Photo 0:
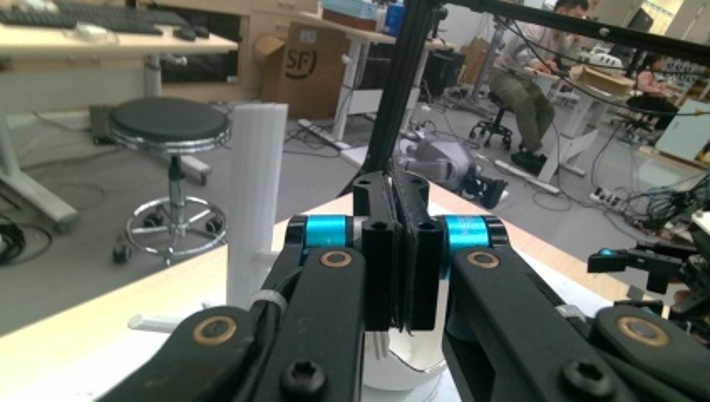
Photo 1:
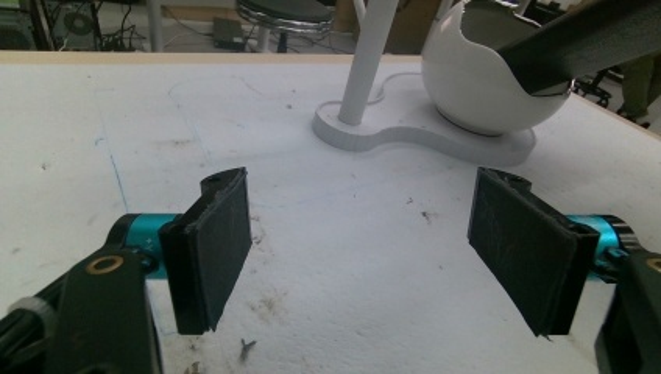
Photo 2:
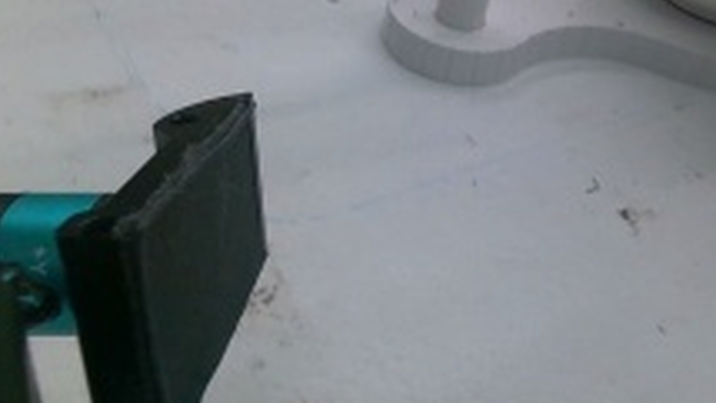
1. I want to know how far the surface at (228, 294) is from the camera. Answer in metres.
0.10
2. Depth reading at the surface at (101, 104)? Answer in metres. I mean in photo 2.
0.24
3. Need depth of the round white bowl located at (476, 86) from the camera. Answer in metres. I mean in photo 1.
0.28
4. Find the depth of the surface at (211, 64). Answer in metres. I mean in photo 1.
0.34
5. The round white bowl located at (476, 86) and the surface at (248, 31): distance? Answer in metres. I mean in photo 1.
2.15
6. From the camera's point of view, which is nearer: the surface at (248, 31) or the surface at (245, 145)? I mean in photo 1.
surface at (245, 145)
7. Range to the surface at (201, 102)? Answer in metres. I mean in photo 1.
0.28
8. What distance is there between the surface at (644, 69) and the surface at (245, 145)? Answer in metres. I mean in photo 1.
3.24
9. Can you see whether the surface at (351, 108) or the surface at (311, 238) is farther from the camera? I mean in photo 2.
surface at (351, 108)
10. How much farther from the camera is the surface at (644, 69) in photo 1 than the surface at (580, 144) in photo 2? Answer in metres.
2.14
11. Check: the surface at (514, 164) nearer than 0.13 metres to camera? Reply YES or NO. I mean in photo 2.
NO
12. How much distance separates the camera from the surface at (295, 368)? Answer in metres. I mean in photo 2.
0.18
